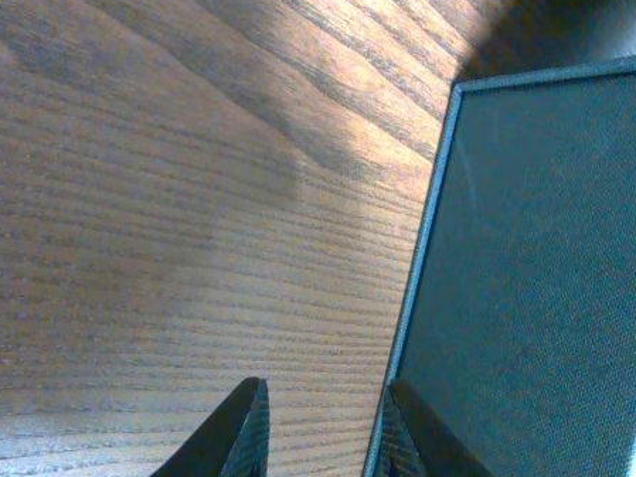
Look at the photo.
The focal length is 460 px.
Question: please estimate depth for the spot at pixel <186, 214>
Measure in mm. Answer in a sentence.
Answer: The distance from the camera to the spot at pixel <186, 214> is 119 millimetres.

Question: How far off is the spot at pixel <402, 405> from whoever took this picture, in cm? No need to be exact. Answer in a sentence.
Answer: The distance between the lens and the spot at pixel <402, 405> is 8 centimetres.

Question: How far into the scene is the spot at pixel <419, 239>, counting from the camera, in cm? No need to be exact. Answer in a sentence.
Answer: In camera coordinates, the spot at pixel <419, 239> has a depth of 17 centimetres.

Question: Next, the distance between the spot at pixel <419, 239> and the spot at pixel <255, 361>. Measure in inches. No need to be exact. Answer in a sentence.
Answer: In the real scene, the spot at pixel <419, 239> and the spot at pixel <255, 361> are separated by 3 inches, point to point.

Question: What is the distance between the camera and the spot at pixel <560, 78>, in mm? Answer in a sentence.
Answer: The range from the camera to the spot at pixel <560, 78> is 141 millimetres.

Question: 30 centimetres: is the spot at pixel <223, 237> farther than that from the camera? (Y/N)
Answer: N

